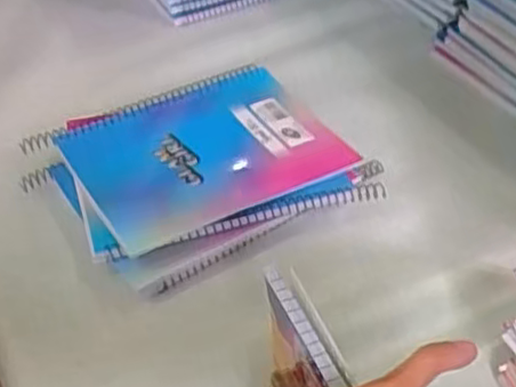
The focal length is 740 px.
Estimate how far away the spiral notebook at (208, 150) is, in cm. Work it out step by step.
Opposite edges: (93, 208), (322, 121)
Actual span: about 19.1 cm
Apparent span = sqrt((322 - 93)^2 + (208 - 121)^2) = 245 px
Depth = focal length * actual span / apparent span = 740 * 19.1 / 245 = 57.7 cm
